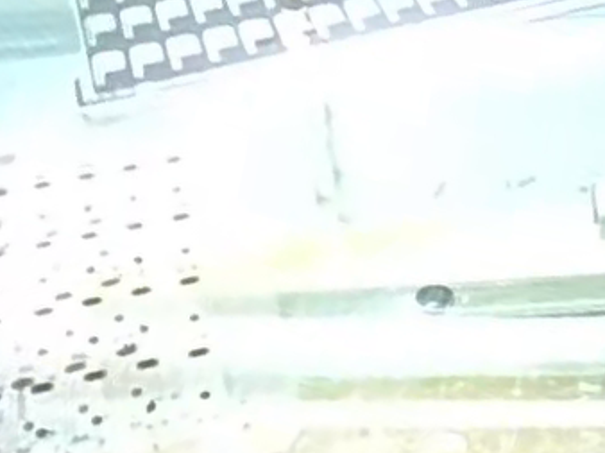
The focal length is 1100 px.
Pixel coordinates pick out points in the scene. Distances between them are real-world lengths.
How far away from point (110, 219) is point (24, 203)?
3.6 centimetres

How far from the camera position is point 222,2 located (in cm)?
53.3

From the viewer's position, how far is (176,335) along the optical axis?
37.1 cm

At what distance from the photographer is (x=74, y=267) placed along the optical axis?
1.319 ft

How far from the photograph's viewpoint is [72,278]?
1.304ft

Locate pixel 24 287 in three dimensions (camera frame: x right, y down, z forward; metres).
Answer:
(-0.096, 0.021, 0.398)

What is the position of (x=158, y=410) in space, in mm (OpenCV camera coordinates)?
(-44, 57, 347)

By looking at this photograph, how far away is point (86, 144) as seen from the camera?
45.7 centimetres

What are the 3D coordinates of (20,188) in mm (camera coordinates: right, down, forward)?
(-108, -14, 440)

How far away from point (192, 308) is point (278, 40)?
0.171 m

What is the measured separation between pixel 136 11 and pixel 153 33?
24 mm

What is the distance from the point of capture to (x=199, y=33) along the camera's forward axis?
0.513 metres

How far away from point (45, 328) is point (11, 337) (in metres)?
0.011

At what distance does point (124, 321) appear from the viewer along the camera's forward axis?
0.378 metres

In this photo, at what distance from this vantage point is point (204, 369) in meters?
0.358

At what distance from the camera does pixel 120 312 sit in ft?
1.254

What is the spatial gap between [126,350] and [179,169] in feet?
0.316
